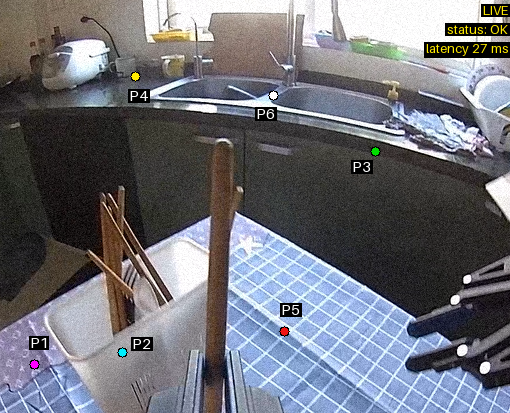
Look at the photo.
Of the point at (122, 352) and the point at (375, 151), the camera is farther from the point at (375, 151).
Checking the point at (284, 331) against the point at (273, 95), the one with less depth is the point at (284, 331).
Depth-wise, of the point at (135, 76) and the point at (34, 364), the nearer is the point at (34, 364).
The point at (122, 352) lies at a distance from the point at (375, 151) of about 73.7 cm.
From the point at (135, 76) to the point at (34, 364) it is 139.1 cm.
